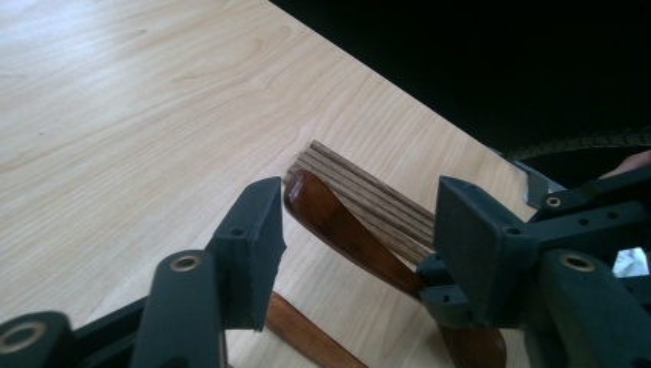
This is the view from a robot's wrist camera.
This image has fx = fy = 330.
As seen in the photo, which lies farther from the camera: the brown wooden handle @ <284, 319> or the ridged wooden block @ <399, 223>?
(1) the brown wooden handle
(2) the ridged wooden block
2
